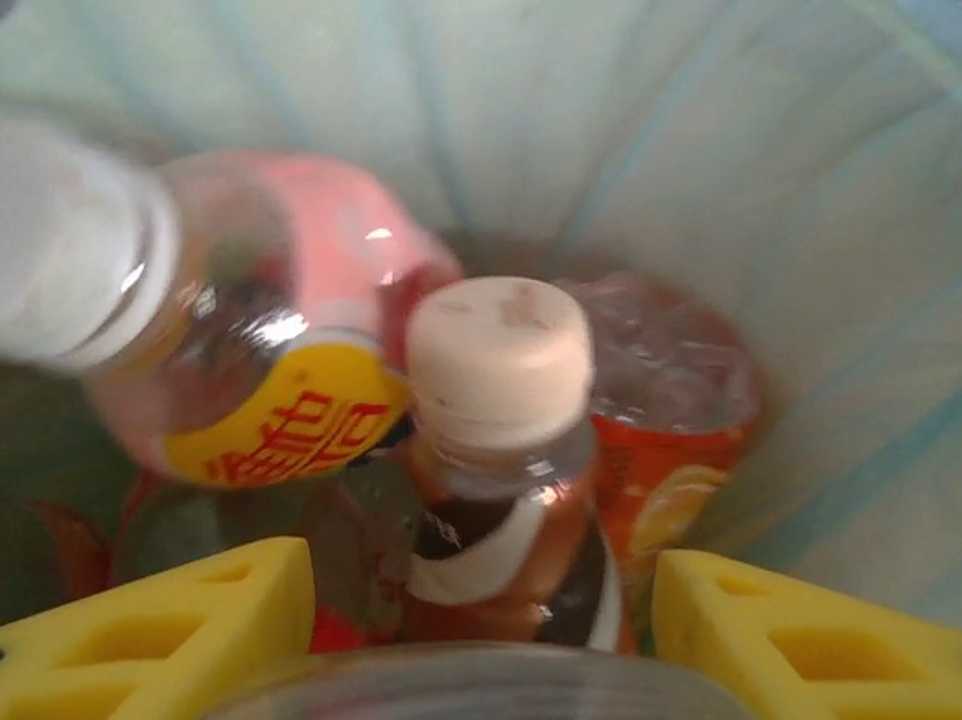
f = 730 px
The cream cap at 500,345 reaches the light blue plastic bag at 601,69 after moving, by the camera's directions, 28 millimeters to the right, 68 millimeters up and 70 millimeters forward.
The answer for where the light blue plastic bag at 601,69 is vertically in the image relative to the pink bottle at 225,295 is up.
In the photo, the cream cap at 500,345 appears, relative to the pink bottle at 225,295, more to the right.
